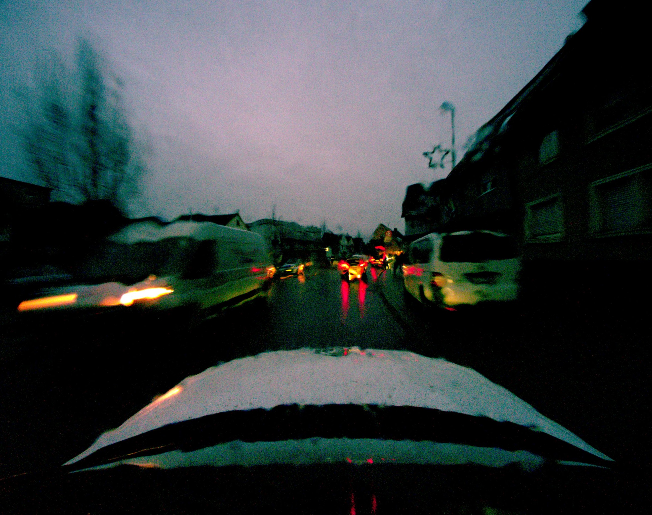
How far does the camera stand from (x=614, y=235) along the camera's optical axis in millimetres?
7058

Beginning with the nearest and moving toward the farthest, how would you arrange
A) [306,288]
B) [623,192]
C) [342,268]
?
1. [623,192]
2. [306,288]
3. [342,268]

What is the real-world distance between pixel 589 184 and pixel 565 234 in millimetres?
1764

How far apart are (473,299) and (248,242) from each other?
5.99 m

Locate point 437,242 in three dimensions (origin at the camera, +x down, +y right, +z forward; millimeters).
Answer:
(-280, 2248, 5111)

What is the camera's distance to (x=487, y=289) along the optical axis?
4.75m

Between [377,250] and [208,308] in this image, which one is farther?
[377,250]

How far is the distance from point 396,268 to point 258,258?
14.1m

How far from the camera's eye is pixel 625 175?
6767 millimetres

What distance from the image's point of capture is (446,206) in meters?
19.9

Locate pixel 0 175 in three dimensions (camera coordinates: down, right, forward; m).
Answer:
(-1.93, -8.04, 5.94)

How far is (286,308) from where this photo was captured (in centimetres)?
730

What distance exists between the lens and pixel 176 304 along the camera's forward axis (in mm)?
4196

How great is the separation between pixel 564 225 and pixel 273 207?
1868 centimetres

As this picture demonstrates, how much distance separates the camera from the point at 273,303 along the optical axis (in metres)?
8.12

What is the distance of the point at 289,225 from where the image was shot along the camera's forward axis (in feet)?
195

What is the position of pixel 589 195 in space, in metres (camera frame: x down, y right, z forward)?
(-1.92, 8.30, 7.81)

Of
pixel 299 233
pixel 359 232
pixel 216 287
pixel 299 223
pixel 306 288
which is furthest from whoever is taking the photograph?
pixel 299 223

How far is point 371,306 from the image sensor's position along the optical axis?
7.53 m

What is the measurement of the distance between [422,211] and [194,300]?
3066 centimetres

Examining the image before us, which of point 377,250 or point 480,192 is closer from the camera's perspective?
point 480,192

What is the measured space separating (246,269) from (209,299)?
78.9 inches

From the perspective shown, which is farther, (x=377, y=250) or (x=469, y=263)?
(x=377, y=250)
